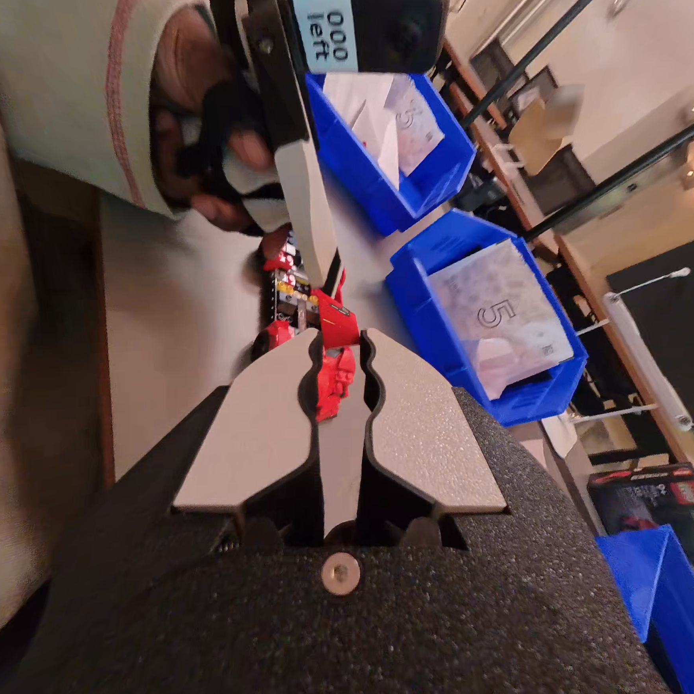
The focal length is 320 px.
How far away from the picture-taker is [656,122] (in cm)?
373.3

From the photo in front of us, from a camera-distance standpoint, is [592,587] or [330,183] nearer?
[592,587]

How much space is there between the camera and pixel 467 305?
0.407 m

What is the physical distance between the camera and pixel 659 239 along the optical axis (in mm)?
485

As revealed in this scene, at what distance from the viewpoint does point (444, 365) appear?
32.4 cm

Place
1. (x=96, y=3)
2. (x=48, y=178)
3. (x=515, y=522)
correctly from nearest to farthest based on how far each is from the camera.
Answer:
(x=515, y=522)
(x=96, y=3)
(x=48, y=178)

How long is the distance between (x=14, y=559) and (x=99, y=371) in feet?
0.262

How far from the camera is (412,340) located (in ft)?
1.193

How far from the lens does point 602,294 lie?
1.684 feet

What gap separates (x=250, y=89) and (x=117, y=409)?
15.8 centimetres

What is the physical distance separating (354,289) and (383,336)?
0.217m

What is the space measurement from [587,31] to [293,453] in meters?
6.221

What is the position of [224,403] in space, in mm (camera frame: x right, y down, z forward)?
(-34, 16, 87)

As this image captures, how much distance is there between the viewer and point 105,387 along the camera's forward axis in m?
0.157

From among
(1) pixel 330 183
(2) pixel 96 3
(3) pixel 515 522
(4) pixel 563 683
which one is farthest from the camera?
(1) pixel 330 183

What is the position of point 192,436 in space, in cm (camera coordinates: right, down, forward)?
(-3.8, 2.2, 7.7)

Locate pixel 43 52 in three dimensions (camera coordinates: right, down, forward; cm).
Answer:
(-13.2, -12.8, 14.1)

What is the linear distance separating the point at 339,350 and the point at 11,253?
18.1 centimetres

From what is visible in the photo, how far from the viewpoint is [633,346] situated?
1.562 ft

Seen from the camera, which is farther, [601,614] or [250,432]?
[250,432]

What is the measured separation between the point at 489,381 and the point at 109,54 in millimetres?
378

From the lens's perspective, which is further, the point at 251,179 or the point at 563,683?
the point at 251,179

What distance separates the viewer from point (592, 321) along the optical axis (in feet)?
5.468
